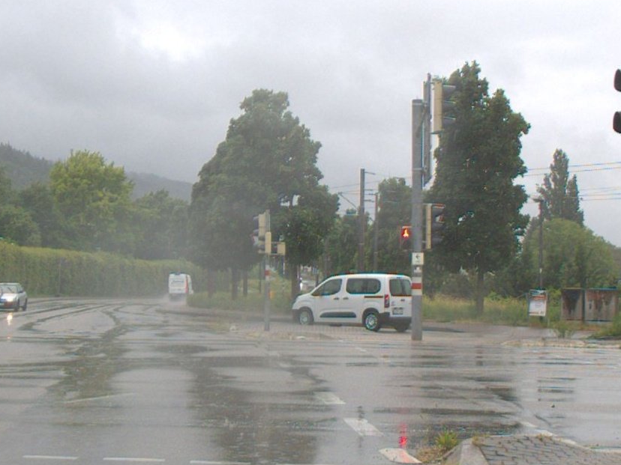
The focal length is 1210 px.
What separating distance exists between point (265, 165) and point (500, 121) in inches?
459

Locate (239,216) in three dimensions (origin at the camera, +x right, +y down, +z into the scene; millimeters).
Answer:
(-3125, -692, 53416)

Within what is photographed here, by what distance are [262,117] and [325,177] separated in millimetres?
4344

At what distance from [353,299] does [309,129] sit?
1644cm

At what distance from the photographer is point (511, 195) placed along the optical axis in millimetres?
46076

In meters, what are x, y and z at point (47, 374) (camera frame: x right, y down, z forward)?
(-4.07, 2.10, 18.44)

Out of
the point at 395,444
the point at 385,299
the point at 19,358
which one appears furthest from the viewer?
the point at 385,299

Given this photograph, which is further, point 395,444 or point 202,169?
point 202,169

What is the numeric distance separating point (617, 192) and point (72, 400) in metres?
8.46

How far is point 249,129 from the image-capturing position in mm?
54193

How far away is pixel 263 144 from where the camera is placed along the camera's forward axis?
52858 mm

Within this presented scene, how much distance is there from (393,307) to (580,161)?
3123cm

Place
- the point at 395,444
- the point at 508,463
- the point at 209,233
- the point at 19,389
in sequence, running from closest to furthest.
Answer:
the point at 508,463 → the point at 395,444 → the point at 19,389 → the point at 209,233

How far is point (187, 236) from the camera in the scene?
75327 mm

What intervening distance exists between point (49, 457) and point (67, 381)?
7.29m

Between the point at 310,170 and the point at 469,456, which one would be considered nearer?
the point at 469,456

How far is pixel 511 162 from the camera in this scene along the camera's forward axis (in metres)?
46.4

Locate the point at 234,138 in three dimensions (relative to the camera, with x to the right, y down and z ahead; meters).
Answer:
(-3.38, -4.00, 53.89)

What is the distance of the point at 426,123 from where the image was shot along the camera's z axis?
33.8 m

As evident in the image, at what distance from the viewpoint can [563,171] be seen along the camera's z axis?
26.5 ft

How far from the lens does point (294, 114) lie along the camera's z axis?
2111 inches

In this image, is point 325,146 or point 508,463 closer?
point 508,463

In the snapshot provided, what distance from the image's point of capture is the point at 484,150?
4542 centimetres
